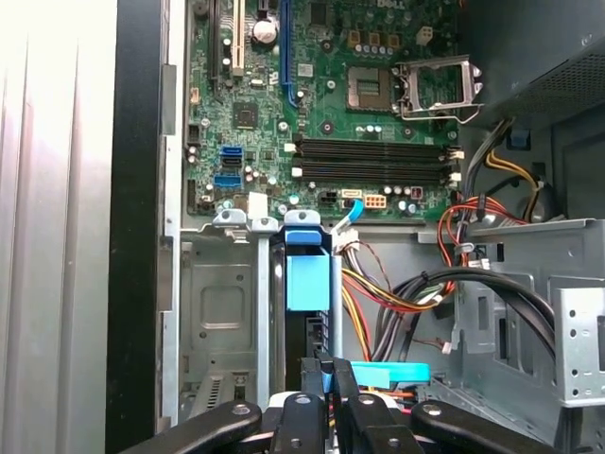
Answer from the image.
[request] If I'm looking through this camera, how far away is the disk seen at (309, 285) in inches? Return JSON.
[reply] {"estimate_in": 7.0}
[request] What's the range from the camera to pixel (422, 151) in inches? Return JSON.
[reply] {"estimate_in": 13.3}
[request] how far away is pixel (150, 392) from the camera in this shot
In inches, please. Return JSON.
[reply] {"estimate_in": 5.9}
[request] Let me know the depth of pixel (481, 316). In inches, please. Return JSON.
[reply] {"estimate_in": 11.6}
[request] distance camera pixel (298, 204)
In inches, please. Return JSON.
[reply] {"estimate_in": 12.7}
